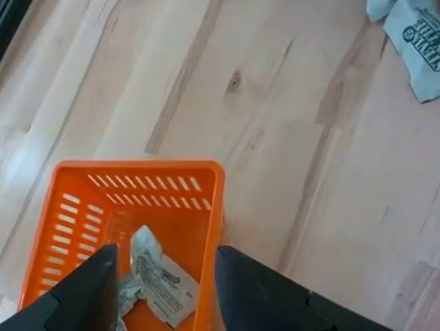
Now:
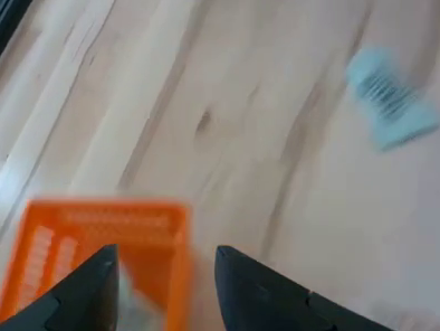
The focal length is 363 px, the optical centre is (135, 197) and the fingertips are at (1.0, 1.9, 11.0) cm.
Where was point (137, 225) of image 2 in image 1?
[167, 188]
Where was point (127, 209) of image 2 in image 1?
[156, 172]
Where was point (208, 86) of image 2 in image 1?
[238, 45]
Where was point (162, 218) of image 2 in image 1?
[193, 180]
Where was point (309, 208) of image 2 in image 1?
[349, 166]
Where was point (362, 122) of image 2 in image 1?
[402, 76]
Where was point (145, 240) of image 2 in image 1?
[175, 204]
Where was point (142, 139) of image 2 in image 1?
[168, 103]
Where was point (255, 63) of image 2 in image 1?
[288, 18]
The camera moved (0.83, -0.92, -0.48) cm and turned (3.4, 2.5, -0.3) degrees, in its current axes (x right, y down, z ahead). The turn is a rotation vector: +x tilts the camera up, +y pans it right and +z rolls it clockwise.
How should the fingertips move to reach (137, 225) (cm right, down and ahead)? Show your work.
Match in image 1: (167, 188)
Lens distortion: small
Corrected for the turn = (167, 188) rotated by (-3.4, -2.5, 0.3) degrees = (151, 210)
Parallax in y = 210 − 225 = -15 px
Pixels from centre = 210 − 197 = 13 px
Depth = (focal length × move down − pixels from centre × move ahead) ÷ parallax = (363 × (-0.92) − 13 × (-0.48)) ÷ (-15) = (-333.96 − (-6.24)) ÷ (-15) = -327.72 ÷ (-15) = 21.8 cm
Right of the camera = (x − centre x) × depth ÷ focal length = (137 − 135) × 21.8 ÷ 363 = 0.1 cm
Down from the camera = (y − centre y) × depth ÷ focal length = (225 − 197) × 21.8 ÷ 363 = 1.7 cm
From the fingertips = (right, down, depth) − fingertips = (0.1, 1.7, 21.8) − (1.0, 1.9, 11.0) = (-0.9, -0.2, 10.8) cm
Between the fingers? no
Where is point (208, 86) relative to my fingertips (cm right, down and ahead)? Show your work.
Match in image 1: (238, 45)
Lens distortion: small, but the shift is too small to rely on once the turn is undone
Depth ≈ 27.8 cm
Right of the camera = (x − centre x) × depth ÷ focal length = (208 − 135) × 27.8 ÷ 363 = 5.6 cm
Down from the camera = (y − centre y) × depth ÷ focal length = (86 − 197) × 27.8 ÷ 363 = -8.5 cm
From the fingertips = (right, down, depth) − fingertips = (5.6, -8.5, 27.8) − (1.0, 1.9, 11.0) = (4.6, -10.4, 16.8) cm
Between the fingers? no
